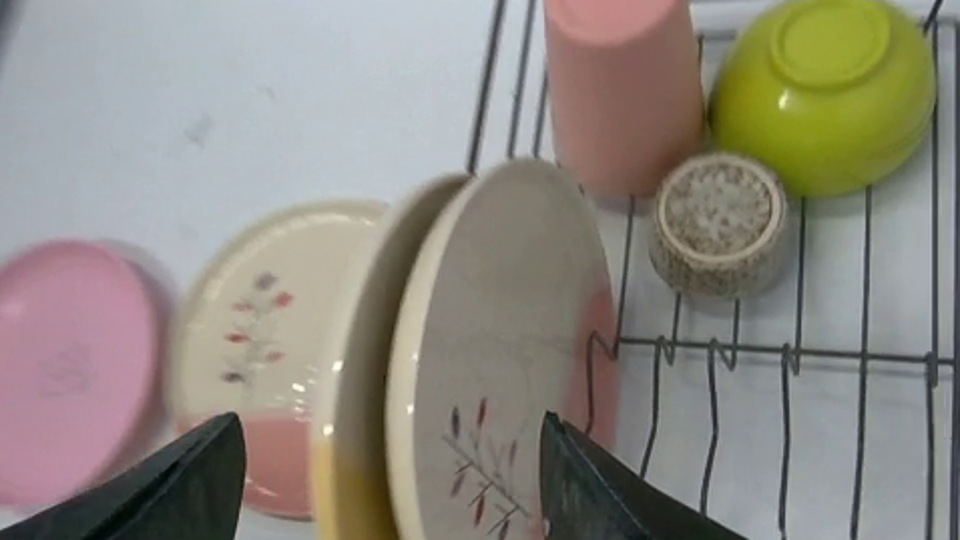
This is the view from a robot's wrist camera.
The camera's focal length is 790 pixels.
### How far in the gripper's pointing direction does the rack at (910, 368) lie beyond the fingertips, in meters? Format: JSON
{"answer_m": 0.163}

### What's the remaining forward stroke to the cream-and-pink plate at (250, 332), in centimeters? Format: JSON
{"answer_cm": 26.2}

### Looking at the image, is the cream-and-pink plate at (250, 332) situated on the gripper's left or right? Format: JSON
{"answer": "left"}

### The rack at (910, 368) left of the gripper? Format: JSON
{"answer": false}

